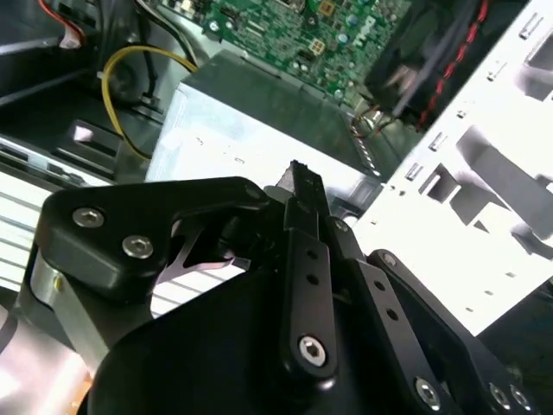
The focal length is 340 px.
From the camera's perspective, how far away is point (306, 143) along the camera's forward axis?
0.215 meters

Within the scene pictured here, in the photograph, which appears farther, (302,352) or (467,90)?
(467,90)

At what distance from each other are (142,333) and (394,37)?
0.274 meters

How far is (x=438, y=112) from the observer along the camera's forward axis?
0.192 m

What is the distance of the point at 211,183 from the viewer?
0.112m

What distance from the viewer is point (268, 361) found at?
0.067 metres

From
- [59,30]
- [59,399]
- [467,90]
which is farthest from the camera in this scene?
[59,399]

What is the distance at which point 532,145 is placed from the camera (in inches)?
14.26

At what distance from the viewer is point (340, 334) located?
0.082m

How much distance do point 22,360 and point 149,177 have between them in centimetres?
33.1

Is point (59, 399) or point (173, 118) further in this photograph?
point (59, 399)

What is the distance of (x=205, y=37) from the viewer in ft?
1.054

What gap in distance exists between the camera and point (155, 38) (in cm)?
32.3

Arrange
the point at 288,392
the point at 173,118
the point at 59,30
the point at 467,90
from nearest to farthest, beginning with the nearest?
the point at 288,392 < the point at 467,90 < the point at 173,118 < the point at 59,30

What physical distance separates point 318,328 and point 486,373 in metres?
0.047

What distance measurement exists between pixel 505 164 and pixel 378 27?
0.185 meters

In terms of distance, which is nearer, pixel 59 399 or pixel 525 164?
pixel 525 164

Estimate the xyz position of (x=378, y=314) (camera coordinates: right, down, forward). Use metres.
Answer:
(0.025, 0.026, 0.082)

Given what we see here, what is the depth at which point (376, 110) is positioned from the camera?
292 mm

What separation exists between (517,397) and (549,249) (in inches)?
16.42

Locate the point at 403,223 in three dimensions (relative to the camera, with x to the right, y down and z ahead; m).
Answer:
(0.161, 0.024, 0.428)

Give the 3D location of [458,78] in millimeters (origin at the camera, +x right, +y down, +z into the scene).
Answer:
(98, -68, 182)

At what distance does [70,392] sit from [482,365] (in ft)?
1.597
